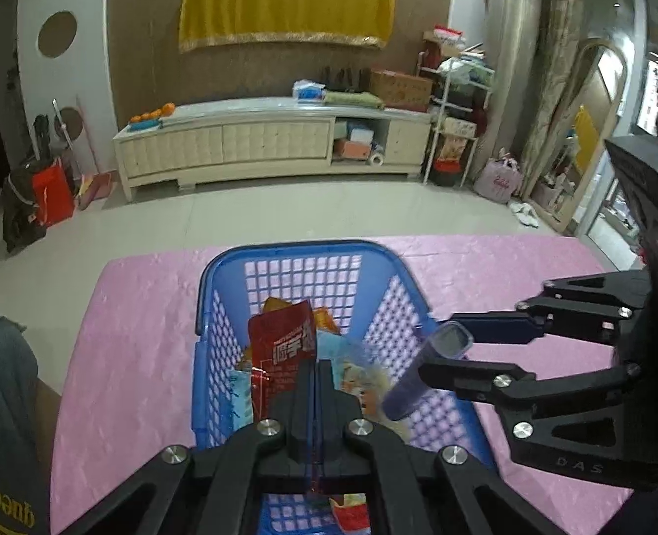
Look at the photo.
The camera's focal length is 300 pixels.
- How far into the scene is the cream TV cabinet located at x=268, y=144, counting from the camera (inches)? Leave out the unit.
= 55.6
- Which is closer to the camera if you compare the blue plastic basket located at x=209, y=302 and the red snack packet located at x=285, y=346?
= red snack packet
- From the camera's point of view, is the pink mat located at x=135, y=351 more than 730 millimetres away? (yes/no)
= no
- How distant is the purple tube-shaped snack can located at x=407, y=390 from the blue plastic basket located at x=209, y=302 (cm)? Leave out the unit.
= 15.3
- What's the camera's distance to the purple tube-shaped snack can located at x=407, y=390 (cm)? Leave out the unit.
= 18.0
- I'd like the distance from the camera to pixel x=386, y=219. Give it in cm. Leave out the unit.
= 139.6
